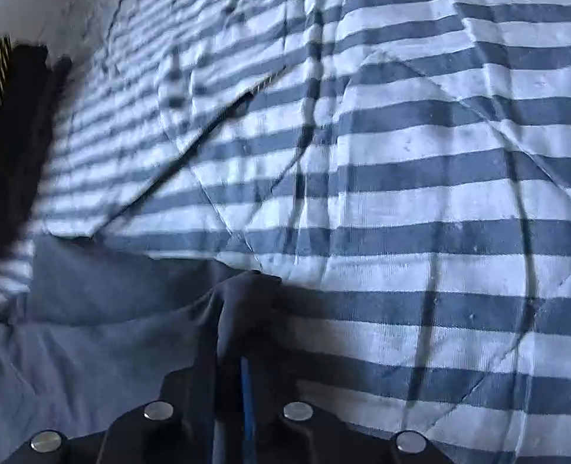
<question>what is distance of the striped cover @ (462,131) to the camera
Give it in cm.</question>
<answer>Around 10.9 cm</answer>
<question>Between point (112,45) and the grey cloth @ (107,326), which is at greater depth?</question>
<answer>Point (112,45)</answer>
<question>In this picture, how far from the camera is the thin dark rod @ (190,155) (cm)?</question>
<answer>Around 18.5 cm</answer>
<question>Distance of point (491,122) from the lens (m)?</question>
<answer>Around 0.103 m</answer>
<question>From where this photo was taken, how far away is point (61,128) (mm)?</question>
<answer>Around 343 mm</answer>
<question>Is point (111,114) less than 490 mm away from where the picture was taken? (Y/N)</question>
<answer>Y</answer>
